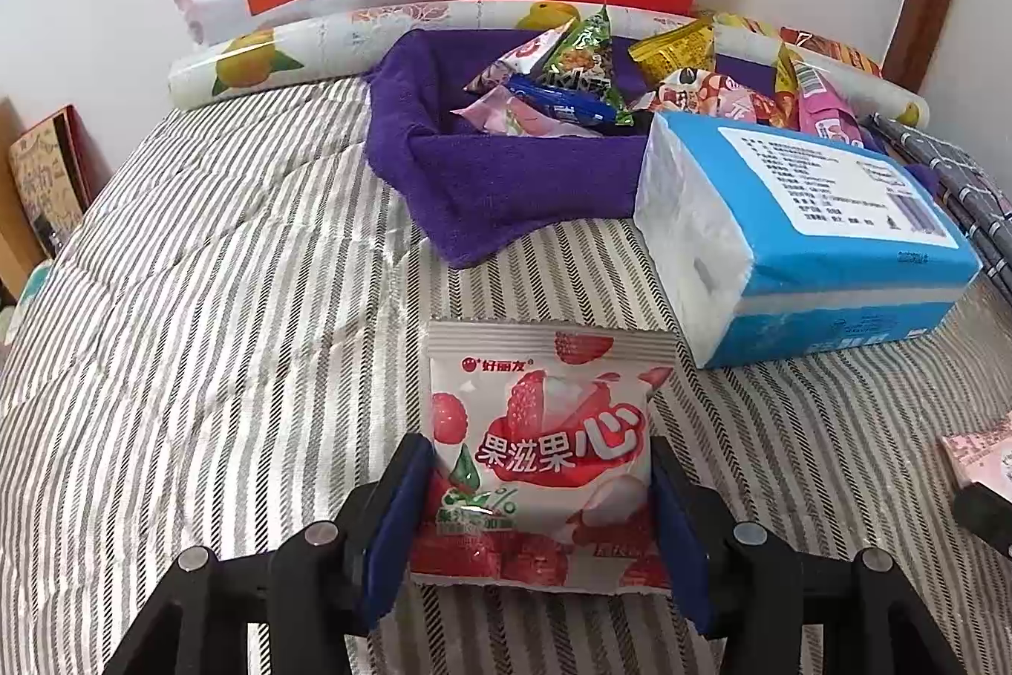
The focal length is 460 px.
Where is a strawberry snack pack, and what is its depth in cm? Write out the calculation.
Pixel: (540, 411)
Endpoints: (435, 449), (650, 462)
Apparent span = √((650 - 435)² + (462 - 449)²) = 215 px
Physical span ≈ 5.2 cm
Distance = focal length · physical span / apparent span = 460 · 5.2 / 215 = 11.1 cm
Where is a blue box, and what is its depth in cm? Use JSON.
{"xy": [787, 244], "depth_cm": 11.5}
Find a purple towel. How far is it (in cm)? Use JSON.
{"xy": [477, 190], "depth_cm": 17.1}
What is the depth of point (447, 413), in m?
0.111
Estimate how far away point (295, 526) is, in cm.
10.8
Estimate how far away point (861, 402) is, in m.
0.148
